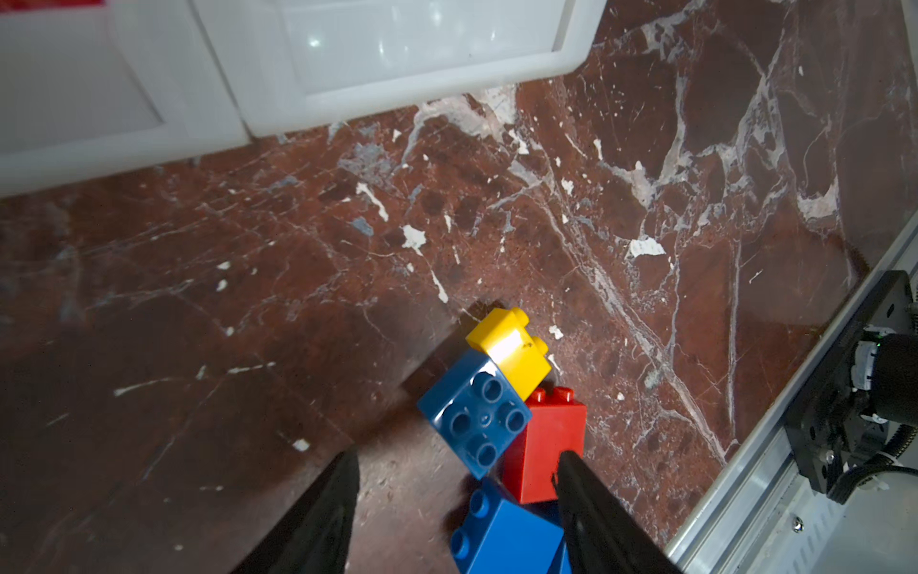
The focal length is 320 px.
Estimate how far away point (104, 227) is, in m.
0.096
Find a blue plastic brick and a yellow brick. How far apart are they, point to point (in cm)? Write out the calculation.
Blue plastic brick: at (473, 407), depth ~ 12.1 cm
Yellow brick: at (498, 337), depth ~ 12.8 cm
Difference across the image ~ 2.6 cm
Depth difference = 12.8 - 12.1 = 0.7 cm
Distance = sqrt(difference across the image**2 + depth difference**2) = sqrt(2.6**2 + 0.7**2) = 2.7 cm
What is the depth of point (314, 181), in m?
0.117
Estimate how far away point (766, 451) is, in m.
0.226
